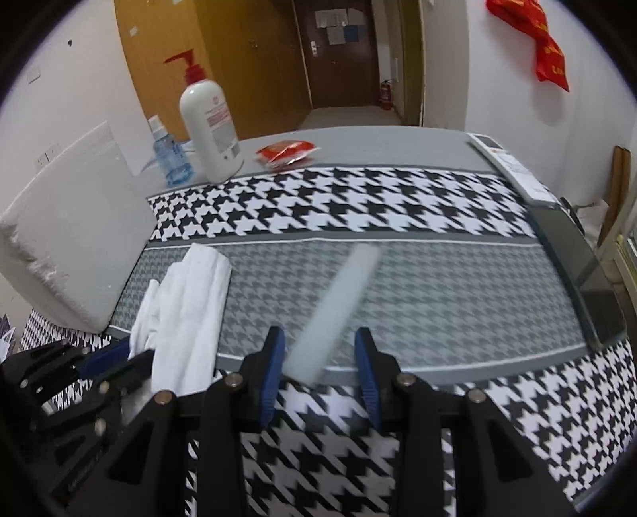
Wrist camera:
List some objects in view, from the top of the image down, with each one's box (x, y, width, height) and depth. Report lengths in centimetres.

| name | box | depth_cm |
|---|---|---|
| white pump bottle | [164, 49, 80, 135] | 22.6 |
| red fire extinguisher | [380, 80, 12, 30] | 266.0 |
| blue spray bottle | [148, 115, 46, 72] | 30.6 |
| red snack packet | [256, 140, 64, 30] | 27.9 |
| white foam block | [283, 244, 98, 142] | 13.4 |

